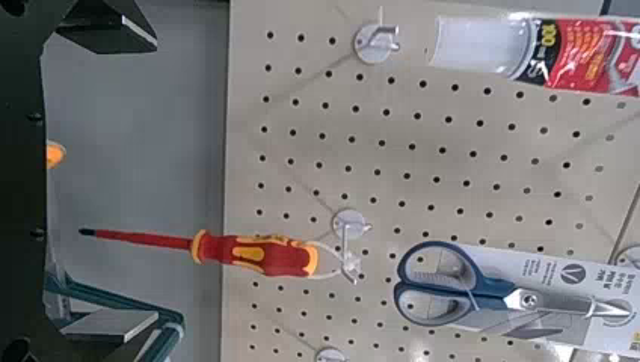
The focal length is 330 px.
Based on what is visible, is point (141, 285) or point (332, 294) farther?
point (141, 285)

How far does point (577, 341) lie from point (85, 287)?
0.41 metres

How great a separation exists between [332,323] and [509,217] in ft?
0.72

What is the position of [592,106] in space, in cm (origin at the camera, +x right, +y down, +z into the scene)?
(24.1, -7.0, 29.0)

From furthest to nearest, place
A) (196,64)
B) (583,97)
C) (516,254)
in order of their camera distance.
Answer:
1. (196,64)
2. (583,97)
3. (516,254)

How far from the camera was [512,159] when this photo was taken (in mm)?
307

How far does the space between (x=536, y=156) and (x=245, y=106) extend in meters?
0.28

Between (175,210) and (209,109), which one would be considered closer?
(209,109)

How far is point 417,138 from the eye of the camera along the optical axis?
1.019 feet

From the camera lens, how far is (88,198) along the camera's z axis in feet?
1.31

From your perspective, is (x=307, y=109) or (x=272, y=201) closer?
(x=307, y=109)

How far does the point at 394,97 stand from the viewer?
0.994 feet

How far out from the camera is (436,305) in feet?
0.86

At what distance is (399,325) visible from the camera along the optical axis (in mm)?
365

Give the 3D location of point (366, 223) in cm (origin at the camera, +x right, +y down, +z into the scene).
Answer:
(4.5, 4.0, 33.6)

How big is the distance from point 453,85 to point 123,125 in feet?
1.16

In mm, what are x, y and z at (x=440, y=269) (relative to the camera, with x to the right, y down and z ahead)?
(93, 67, 259)

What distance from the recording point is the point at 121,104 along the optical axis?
0.36 meters

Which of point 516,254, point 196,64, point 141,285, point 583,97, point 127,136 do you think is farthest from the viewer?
point 141,285

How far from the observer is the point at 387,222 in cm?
33.5

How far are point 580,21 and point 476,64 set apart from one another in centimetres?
5.9

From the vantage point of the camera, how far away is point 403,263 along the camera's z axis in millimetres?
253

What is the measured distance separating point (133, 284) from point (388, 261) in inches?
13.13
